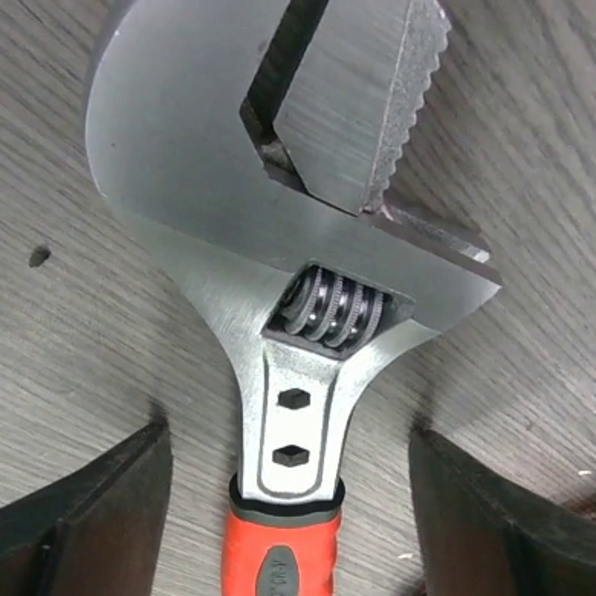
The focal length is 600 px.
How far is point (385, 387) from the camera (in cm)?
13.8
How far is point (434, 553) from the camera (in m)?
0.12
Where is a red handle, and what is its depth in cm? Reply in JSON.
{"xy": [278, 547], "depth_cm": 16.2}
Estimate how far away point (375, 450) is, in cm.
15.6
